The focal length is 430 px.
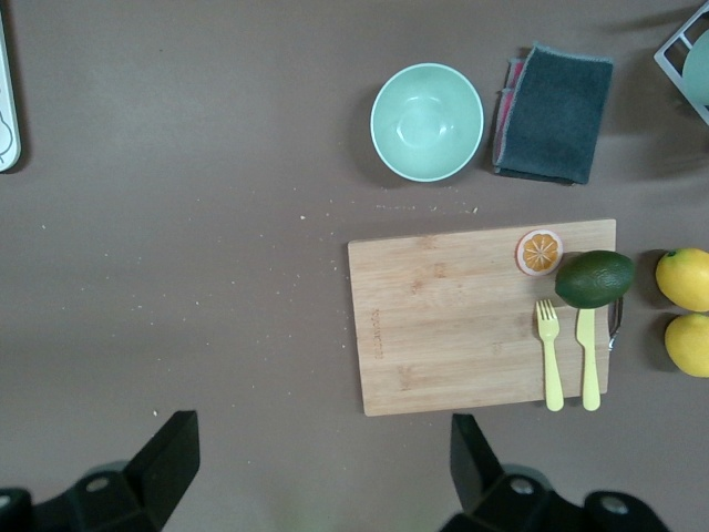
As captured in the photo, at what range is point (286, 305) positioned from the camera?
554 millimetres

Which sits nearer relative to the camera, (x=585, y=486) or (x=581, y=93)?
(x=581, y=93)

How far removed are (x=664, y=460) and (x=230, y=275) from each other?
2.174 ft

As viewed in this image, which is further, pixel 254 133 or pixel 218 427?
pixel 218 427

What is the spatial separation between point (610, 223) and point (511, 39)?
0.25 meters

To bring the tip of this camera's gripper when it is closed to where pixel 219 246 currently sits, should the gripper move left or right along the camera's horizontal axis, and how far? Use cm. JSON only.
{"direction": "left", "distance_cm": 16.1}

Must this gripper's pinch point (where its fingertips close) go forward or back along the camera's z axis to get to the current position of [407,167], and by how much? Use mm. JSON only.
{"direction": "forward", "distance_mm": 328}

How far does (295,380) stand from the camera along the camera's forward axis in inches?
22.74

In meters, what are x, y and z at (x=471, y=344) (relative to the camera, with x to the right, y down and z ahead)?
(0.147, 0.099, 0.553)

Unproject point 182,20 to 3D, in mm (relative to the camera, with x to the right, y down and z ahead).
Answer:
(-198, -279, 479)

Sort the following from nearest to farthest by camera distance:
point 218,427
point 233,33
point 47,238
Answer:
point 233,33, point 47,238, point 218,427

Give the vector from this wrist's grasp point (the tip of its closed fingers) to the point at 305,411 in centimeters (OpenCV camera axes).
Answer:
(-6.1, 13.8, 42.4)

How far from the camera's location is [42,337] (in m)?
0.56

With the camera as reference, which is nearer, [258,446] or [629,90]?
[629,90]

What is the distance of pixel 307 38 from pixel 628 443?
2.258ft

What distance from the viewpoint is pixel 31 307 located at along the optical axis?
1.808 ft

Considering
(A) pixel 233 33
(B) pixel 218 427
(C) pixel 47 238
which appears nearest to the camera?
(A) pixel 233 33

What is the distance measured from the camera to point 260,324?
0.56m

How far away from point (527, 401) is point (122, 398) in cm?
55.5

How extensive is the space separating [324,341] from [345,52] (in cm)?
35.4

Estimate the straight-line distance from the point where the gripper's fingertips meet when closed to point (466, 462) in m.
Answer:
0.06

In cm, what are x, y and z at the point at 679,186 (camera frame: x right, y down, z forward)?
(39.9, -10.0, 52.5)

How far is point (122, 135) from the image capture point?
19.90 inches

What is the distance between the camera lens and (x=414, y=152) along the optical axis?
50.1 cm

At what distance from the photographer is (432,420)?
1.945ft

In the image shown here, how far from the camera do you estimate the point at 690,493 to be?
0.62m

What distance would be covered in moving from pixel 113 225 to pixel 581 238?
578 mm
